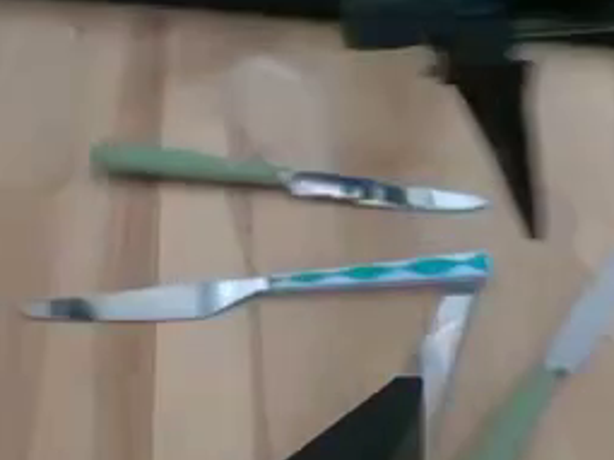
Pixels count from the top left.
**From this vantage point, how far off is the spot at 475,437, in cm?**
34.7 cm

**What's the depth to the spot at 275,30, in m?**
0.563 m

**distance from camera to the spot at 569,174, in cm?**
48.8 cm

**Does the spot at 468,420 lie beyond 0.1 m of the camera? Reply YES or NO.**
YES

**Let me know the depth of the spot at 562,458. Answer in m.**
0.341 m

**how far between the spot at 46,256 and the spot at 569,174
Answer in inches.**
12.1 in

